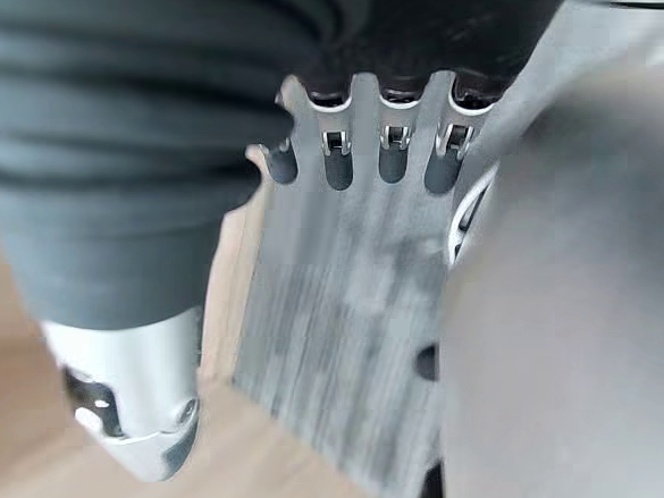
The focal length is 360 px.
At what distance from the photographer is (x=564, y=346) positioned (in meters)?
0.083

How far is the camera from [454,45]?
3.04 inches

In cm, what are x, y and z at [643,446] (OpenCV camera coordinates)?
(5.8, 3.7, 6.6)

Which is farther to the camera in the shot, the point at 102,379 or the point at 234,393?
the point at 234,393

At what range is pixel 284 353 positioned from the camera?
693 mm

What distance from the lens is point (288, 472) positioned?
58.1 centimetres

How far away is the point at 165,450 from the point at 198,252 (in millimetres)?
56

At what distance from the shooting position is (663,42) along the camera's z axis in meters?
0.503

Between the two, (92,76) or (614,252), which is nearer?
(92,76)

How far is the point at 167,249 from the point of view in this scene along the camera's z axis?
0.059 metres

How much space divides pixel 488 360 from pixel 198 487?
1.744 feet

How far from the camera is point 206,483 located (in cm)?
48.7

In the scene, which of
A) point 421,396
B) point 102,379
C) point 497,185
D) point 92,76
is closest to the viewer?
point 92,76

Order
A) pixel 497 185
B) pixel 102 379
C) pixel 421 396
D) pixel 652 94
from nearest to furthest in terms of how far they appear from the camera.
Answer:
pixel 102 379 < pixel 652 94 < pixel 497 185 < pixel 421 396

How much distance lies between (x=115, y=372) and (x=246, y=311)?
66.8 cm

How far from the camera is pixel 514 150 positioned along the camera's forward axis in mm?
135

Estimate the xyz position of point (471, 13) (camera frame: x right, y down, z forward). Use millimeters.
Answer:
(25, -43, 68)

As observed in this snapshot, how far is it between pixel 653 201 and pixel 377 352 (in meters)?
0.585

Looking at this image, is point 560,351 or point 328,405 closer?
point 560,351

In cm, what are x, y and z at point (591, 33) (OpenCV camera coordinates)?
(36.6, -30.3, 52.7)

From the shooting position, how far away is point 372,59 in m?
0.082

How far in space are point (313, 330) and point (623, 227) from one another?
2.022 feet

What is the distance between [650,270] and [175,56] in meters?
0.097
